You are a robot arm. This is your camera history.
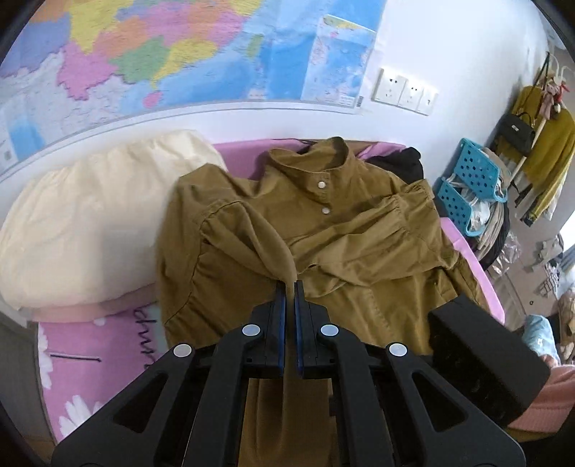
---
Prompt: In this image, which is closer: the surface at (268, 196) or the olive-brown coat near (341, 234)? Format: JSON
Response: {"result": "olive-brown coat near (341, 234)"}

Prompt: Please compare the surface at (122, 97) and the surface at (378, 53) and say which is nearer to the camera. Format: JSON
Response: {"result": "surface at (122, 97)"}

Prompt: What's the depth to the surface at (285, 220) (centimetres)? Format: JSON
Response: {"result_cm": 36.7}

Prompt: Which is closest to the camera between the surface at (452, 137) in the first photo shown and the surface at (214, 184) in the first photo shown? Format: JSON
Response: {"result": "surface at (214, 184) in the first photo shown"}

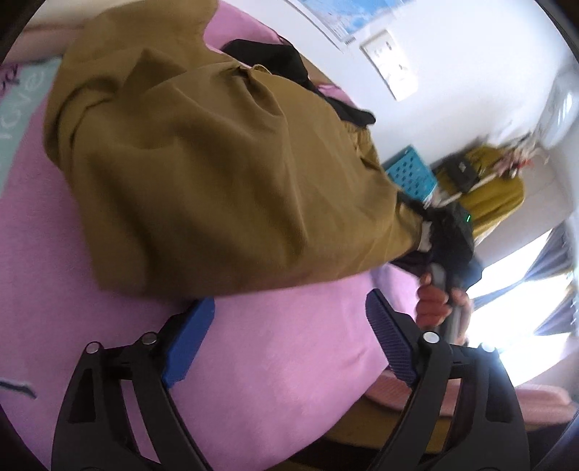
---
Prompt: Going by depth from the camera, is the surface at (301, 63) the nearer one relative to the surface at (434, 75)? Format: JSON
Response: {"result": true}

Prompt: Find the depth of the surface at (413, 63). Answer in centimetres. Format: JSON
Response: {"result_cm": 39.3}

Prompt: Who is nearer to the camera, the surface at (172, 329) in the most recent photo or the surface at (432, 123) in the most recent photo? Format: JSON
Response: {"result": "surface at (172, 329) in the most recent photo"}

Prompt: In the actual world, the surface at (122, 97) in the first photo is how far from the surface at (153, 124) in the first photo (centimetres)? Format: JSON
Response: {"result_cm": 8.3}

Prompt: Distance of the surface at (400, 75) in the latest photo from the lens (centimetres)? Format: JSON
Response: {"result_cm": 43.3}

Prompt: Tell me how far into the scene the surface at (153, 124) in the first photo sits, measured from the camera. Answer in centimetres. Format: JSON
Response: {"result_cm": 30.4}

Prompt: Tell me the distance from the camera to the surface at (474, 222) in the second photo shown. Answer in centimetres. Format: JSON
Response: {"result_cm": 84.9}

